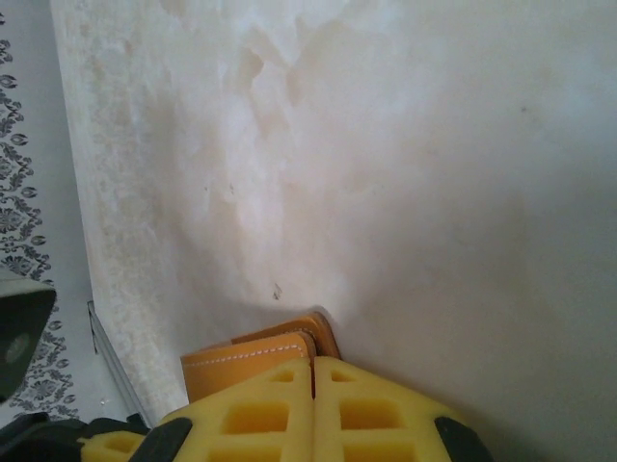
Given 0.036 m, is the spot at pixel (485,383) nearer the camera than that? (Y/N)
N.

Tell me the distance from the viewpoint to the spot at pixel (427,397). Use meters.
Approximately 0.076 m.

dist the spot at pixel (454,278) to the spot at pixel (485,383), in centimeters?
Approximately 1.9 cm.

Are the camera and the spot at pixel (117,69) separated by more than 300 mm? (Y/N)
N.

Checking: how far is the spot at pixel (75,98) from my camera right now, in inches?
Approximately 13.0 in.

